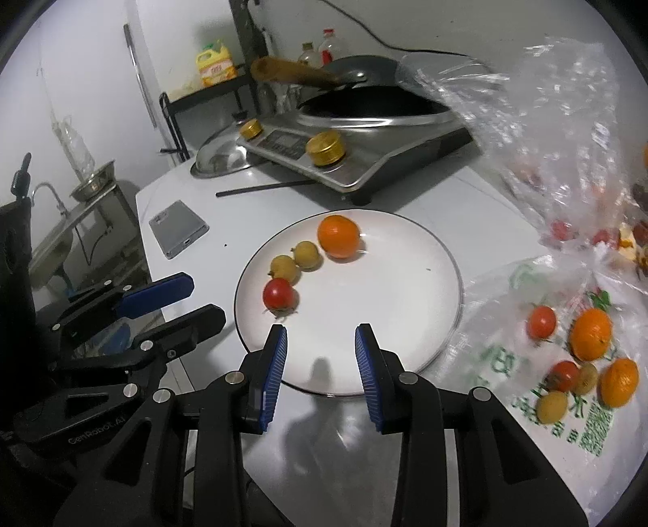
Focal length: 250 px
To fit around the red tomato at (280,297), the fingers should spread 2.6cm.
